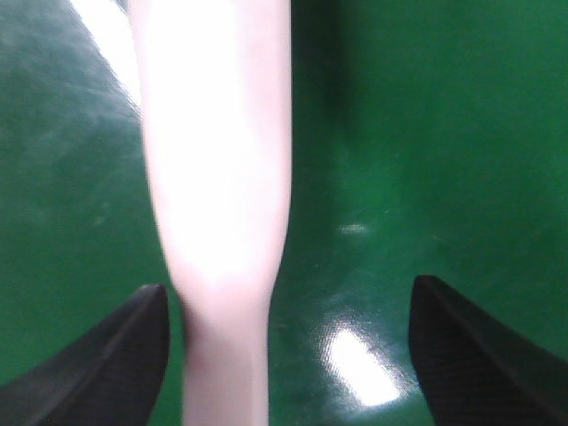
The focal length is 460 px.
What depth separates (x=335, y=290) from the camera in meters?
0.191

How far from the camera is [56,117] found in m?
0.172

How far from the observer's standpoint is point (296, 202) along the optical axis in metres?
0.181

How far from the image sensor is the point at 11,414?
0.204 feet

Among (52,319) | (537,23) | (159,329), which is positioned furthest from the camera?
(52,319)

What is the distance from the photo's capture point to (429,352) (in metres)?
0.103

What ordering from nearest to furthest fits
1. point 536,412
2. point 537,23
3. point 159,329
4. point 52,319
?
point 536,412 → point 159,329 → point 537,23 → point 52,319

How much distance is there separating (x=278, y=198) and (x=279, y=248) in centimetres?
1.7

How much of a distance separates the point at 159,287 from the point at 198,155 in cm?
3.4

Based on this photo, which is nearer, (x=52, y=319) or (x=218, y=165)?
(x=218, y=165)

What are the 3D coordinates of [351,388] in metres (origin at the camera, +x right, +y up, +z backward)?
(0.030, -0.077, -0.204)

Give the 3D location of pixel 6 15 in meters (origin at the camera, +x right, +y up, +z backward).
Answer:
(-0.098, 0.070, -0.161)

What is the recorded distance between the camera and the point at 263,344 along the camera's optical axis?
13.6 centimetres

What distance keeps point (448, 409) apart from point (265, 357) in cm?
6.0

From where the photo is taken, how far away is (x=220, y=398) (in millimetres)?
129

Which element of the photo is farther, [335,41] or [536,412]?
[335,41]

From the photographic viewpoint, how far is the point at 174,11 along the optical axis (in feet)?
0.352

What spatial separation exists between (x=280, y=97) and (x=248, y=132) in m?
0.012

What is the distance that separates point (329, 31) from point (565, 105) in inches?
3.67

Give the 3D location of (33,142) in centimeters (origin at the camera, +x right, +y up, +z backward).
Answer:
(-9.5, 2.7, -17.4)

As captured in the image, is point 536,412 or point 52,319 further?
point 52,319

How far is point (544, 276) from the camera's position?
191 millimetres
